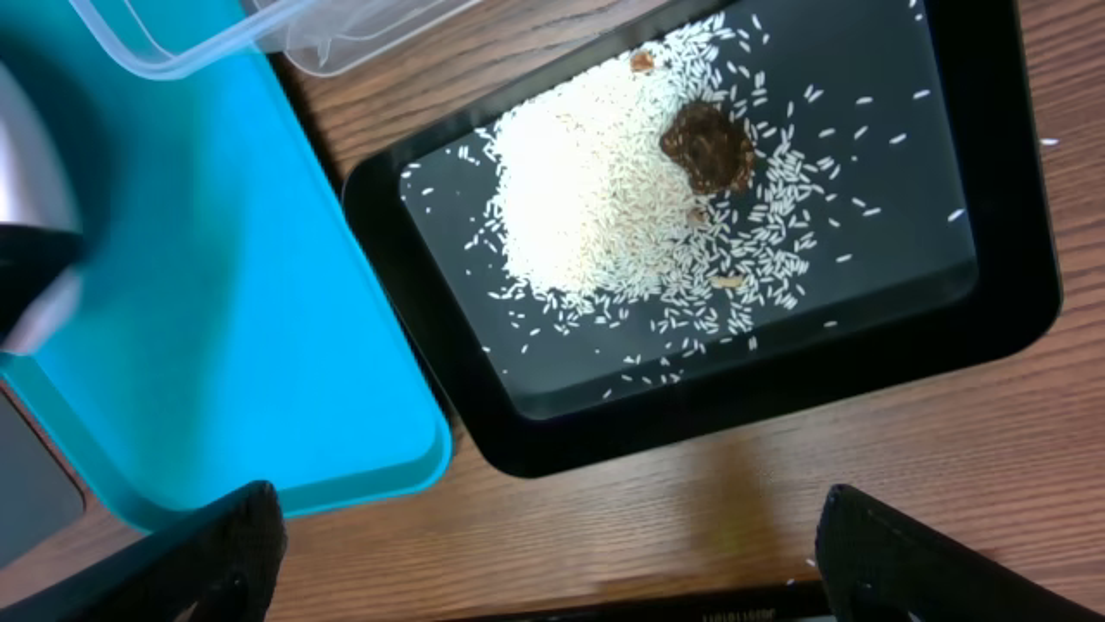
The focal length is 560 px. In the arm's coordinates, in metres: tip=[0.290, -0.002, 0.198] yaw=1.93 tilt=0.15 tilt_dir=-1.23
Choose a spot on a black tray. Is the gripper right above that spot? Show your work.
Black tray: at (950, 317)
Going straight down, the gripper lands at: (613, 215)
Gap right in the image ≈ 0.164 m
Gap up in the image ≈ -0.042 m
Image right, in the arm's axes = (cos(yaw), sin(yaw)) = (cos(1.93), sin(1.93)) = (-0.352, 0.936)
Image up, in the arm's axes = (-sin(yaw), cos(yaw)) = (-0.936, -0.352)
Move = gap right · image right + gap up · image up = 0.164 · (-0.352, 0.936) + (-0.042) · (-0.936, -0.352) = (-0.018, 0.168) m
Target = tip + move = (0.290, -0.002) + (-0.018, 0.168) = (0.272, 0.166) m
Distance to move = √((-0.018)² + 0.168²) = 0.169 m
Lined up (within 0.02 m)? 0.169 ≥ 0.02, so no
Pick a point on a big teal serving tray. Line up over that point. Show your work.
Big teal serving tray: at (228, 374)
Going straight down, the gripper lands at: (613, 215)
Gap right in the image ≈ -0.246 m
Gap up in the image ≈ -0.119 m
Image right, in the arm's axes = (cos(yaw), sin(yaw)) = (cos(1.93), sin(1.93)) = (-0.352, 0.936)
Image up, in the arm's axes = (-sin(yaw), cos(yaw)) = (-0.936, -0.352)
Move = gap right · image right + gap up · image up = -0.246 · (-0.352, 0.936) + (-0.119) · (-0.936, -0.352) = (0.198, -0.188) m
Target = tip + move = (0.290, -0.002) + (0.198, -0.188) = (0.488, -0.190) m
Distance to move = √(0.198² + (-0.188)²) = 0.273 m
Lined up to begin with (within 0.02 m)? 0.273 ≥ 0.02, so no
